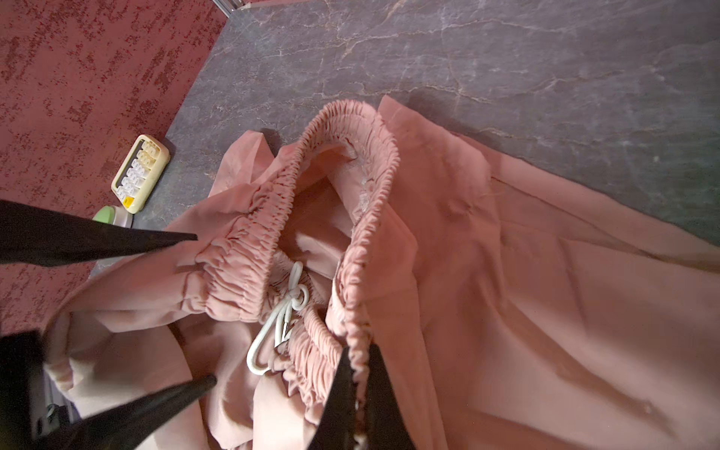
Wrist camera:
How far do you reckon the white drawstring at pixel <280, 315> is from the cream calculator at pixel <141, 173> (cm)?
~46.6cm
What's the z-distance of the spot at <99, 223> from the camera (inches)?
Around 4.8in.
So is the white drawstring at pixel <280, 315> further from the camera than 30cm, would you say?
no
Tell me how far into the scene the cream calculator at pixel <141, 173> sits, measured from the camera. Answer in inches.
That's 18.0in.
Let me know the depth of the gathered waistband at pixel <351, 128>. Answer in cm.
The gathered waistband at pixel <351, 128> sits about 15.1cm away.
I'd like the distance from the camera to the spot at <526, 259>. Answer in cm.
I'd say 17.3cm.
